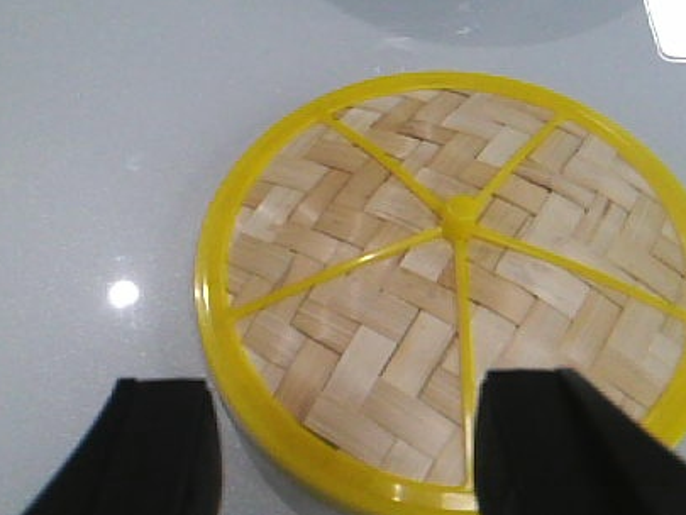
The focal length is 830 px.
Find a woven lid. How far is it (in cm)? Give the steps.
Position in the image: (432, 229)
Edges: (224, 397), (678, 186)
Apparent size = sqrt((678 - 224)**2 + (397 - 186)**2) = 501 px
Actual size ~ 21.6 cm
Distance from the camera = focal length * actual size / apparent size = 830 * 21.6 / 501 = 35.8 cm
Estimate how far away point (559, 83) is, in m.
0.44
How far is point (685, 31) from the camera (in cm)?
45.9
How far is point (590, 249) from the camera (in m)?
0.34
